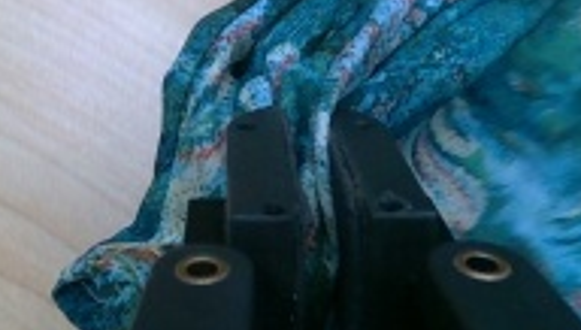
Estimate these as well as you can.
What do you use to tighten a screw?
A screwdriver
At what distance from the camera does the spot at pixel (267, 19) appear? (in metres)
0.133 m
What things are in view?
Gripper, patterned fabric, pale surface
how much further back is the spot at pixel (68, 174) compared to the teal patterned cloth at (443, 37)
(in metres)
0.032 m
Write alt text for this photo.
A black gripper pinches a bunched piece of colorful fabric above a pale surface.
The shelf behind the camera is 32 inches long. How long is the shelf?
32 inches
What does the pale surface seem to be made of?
It looks like light wood or a wood-look laminate.
